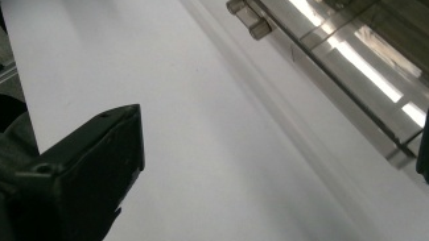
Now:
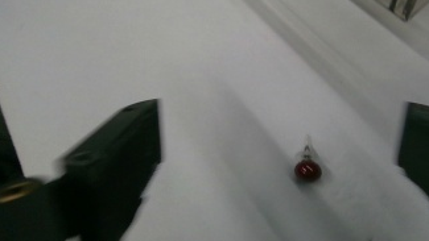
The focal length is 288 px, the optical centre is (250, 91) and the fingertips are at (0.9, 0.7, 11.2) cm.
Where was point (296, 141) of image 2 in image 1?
out of view
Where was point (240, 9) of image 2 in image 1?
[262, 116]
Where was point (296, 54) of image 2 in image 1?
[308, 164]
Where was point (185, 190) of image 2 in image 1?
out of view
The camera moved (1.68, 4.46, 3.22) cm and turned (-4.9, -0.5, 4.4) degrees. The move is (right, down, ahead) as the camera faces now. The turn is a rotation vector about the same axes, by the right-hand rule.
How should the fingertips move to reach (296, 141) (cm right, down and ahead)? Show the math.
Same point in image 1: out of view, so can't triangulate
Depth ≈ 13.2 cm
Right of the camera = (x - centre x) * depth / focal length = (296 - 250) * 13.2 / 288 = 2.1 cm
Down from the camera = (y - centre y) * depth / focal length = (141 - 91) * 13.2 / 288 = 2.3 cm
From the fingertips = (right, down, depth) - fingertips = (2.1, 2.3, 13.2) - (0.9, 0.7, 11.2) = (1.2, 1.6, 2.0) cm
Between the fingers? no
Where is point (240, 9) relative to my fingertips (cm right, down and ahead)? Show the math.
Same point in image 1: (262, 116)
Lens distortion: small
With the camera's turn undone = (262, 116) rotated by (4.9, 0.5, -4.4) degrees = (265, 90)
Disparity in y = 90 - 9 = 81 px
Pixels from centre = 90 - 91 = -1 px
Depth = (focal length * move down - pixels from centre * move ahead) / disparity = (288 * 4.46 - (-1) * 3.22) / 81 = (1284.48 - (-3.22)) / 81 = 1287.7 / 81 = 15.9 cm
Right of the camera = (x - centre x) * depth / focal length = (240 - 250) * 15.9 / 288 = -0.6 cm
Down from the camera = (y - centre y) * depth / focal length = (9 - 91) * 15.9 / 288 = -4.5 cm
From the fingertips = (right, down, depth) - fingertips = (-0.6, -4.5, 15.9) - (0.9, 0.7, 11.2) = (-1.5, -5.2, 4.7) cm
Between the fingers? no
